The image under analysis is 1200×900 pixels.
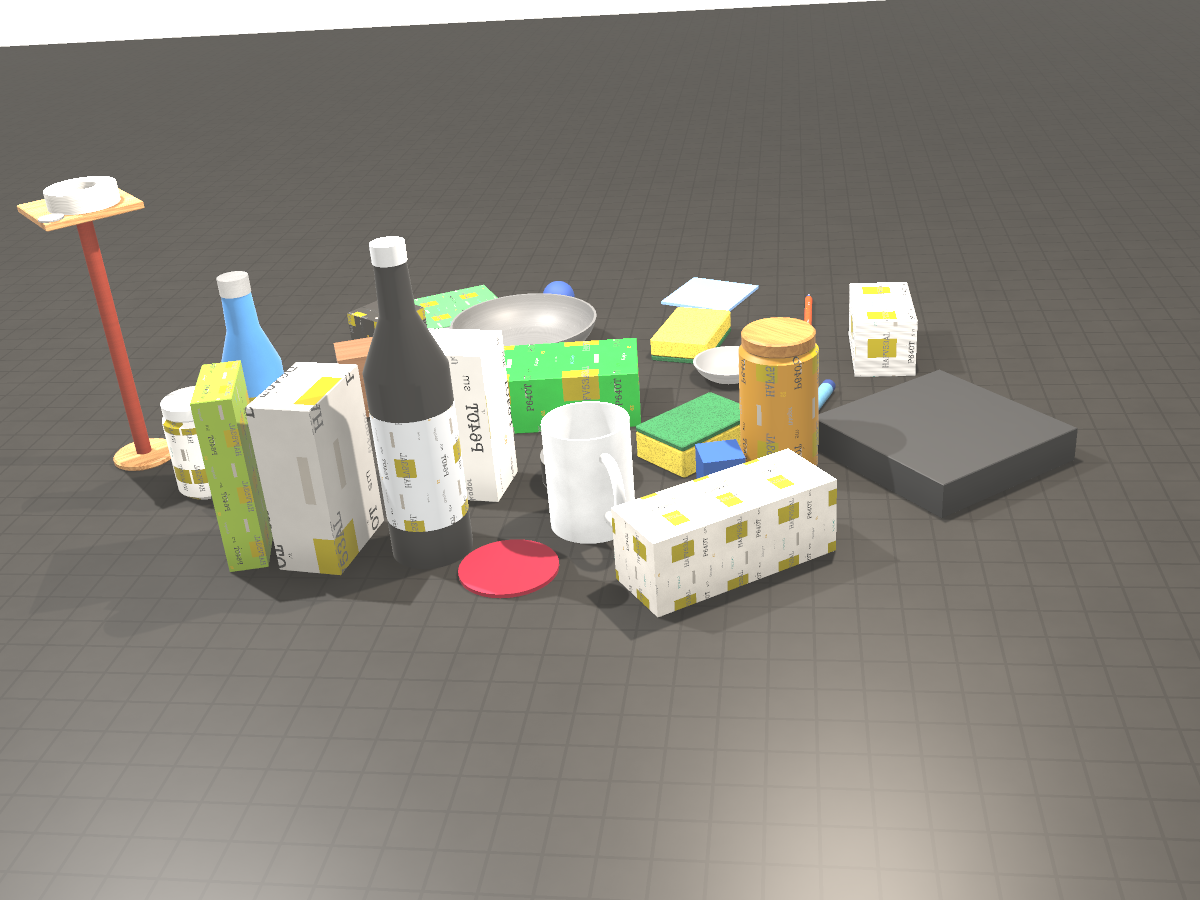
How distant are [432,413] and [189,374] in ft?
2.097

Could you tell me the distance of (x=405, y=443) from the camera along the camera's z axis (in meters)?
1.139

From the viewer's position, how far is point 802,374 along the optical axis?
1.240 metres

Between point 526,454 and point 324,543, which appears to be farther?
point 526,454

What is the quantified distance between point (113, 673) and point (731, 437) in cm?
63.1

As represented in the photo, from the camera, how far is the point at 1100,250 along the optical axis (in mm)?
1811

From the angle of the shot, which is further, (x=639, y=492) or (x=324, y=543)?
(x=639, y=492)

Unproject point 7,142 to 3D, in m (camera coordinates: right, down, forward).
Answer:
(-1.322, -0.686, 2.908)

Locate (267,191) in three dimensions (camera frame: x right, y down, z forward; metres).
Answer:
(-0.610, -0.474, 2.391)

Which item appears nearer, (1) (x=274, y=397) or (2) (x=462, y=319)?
(1) (x=274, y=397)

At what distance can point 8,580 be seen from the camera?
4.046 ft

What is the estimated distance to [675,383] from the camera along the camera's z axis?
1520 millimetres

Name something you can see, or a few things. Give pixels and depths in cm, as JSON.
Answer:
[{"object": "box", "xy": [724, 530], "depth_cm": 110.2}]

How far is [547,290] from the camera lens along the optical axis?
5.659ft

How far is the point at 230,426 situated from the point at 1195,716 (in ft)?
2.674

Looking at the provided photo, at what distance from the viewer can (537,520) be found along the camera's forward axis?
126.3 centimetres

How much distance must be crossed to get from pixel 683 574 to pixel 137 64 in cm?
315.9

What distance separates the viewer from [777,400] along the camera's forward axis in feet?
4.093
